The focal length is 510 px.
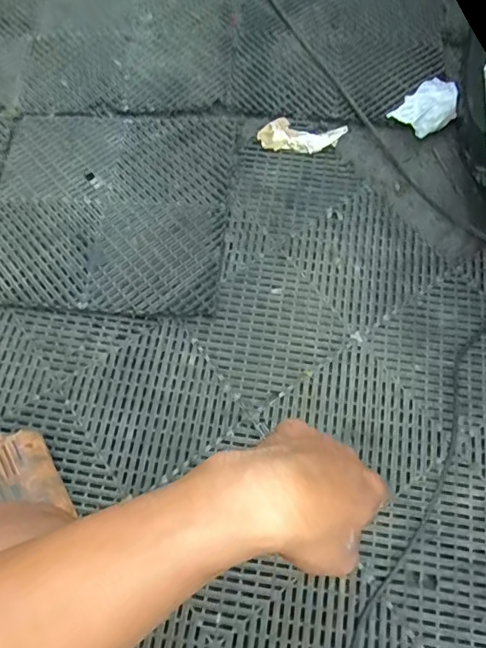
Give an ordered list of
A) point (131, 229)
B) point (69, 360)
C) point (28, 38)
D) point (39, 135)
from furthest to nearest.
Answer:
point (28, 38)
point (39, 135)
point (131, 229)
point (69, 360)

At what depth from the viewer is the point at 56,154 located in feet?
2.931

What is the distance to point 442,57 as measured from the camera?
37.94 inches

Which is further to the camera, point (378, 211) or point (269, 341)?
point (378, 211)

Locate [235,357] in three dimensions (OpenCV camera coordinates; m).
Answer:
(-0.011, 0.051, 0.760)

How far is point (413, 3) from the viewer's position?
3.328 feet

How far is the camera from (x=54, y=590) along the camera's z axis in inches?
9.38

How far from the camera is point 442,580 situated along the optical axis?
0.636m

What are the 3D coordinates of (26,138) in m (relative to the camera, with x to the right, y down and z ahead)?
(-0.391, -0.334, 0.912)

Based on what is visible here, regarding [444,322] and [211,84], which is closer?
[444,322]

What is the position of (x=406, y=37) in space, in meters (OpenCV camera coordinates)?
(0.318, -0.558, 0.985)

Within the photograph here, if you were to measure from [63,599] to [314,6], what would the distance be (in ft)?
3.600

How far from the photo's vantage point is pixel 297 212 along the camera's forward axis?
84.8 cm

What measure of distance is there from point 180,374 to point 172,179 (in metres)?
0.337

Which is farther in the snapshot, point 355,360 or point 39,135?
point 39,135

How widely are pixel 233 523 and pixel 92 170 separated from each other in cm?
76.7

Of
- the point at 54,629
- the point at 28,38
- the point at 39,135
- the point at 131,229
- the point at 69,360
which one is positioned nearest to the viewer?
the point at 54,629

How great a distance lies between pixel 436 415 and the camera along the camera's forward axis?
2.331ft

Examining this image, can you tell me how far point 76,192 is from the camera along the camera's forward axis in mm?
862

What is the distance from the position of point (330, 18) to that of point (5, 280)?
782 millimetres

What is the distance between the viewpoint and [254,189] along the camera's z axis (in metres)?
0.862

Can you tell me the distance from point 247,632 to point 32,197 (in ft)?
2.413

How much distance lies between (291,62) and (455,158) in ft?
1.164
